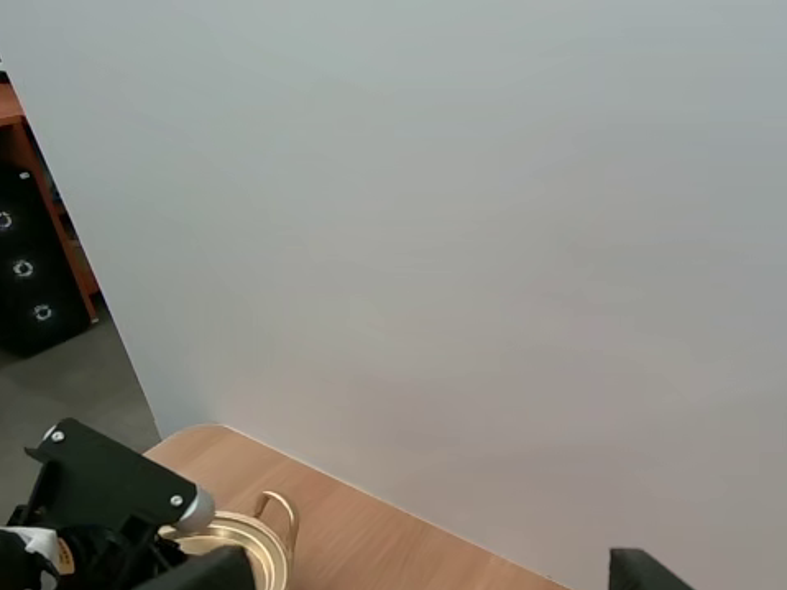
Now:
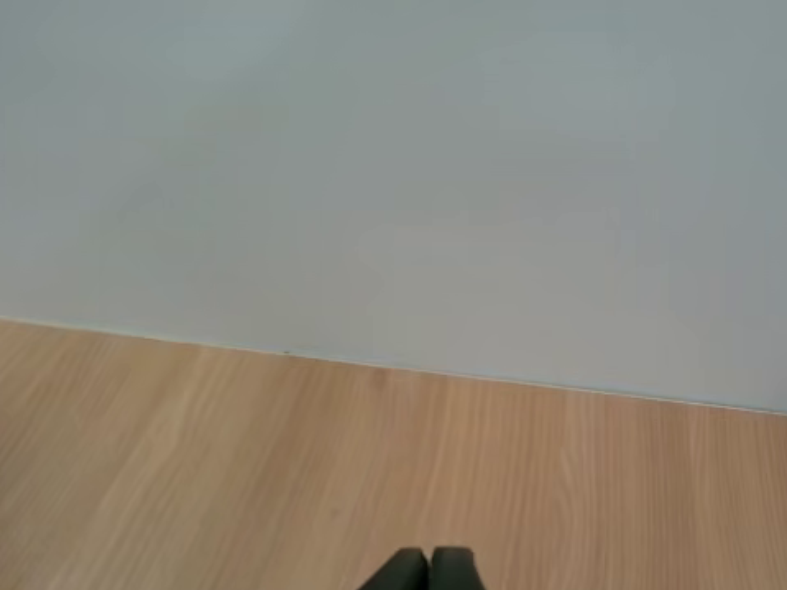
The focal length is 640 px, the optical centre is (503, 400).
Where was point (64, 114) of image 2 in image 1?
[479, 418]
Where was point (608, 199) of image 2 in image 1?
out of view
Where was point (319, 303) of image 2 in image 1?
[588, 557]
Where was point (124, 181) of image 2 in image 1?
[494, 456]
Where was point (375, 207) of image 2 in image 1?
[653, 520]
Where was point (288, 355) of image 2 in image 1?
[550, 580]
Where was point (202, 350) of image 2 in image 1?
[492, 558]
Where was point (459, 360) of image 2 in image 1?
out of view
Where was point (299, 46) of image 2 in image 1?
[640, 433]
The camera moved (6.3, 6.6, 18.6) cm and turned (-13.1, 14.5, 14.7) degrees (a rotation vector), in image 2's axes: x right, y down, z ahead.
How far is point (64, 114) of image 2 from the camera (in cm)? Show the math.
In image 1: (479, 418)
Lens distortion: small
Without the rotation = (479, 418) rotated by (13.1, -14.5, -14.7) degrees = (297, 296)
Parallax in x = 297 - 64 = 233 px
Pixels from centre = 297 - 503 = -206 px
Depth = (focal length · move right - pixels from centre · move ahead) / parallax = (640 · 6.3 - (-206) · 18.6) / 233 = (4032 - (-3831.6)) / 233 = 7863.6 / 233 = 33.7 cm
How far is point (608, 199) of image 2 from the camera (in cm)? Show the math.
In image 1: out of view, so can't triangulate
Estimated depth ≈ 32.5 cm
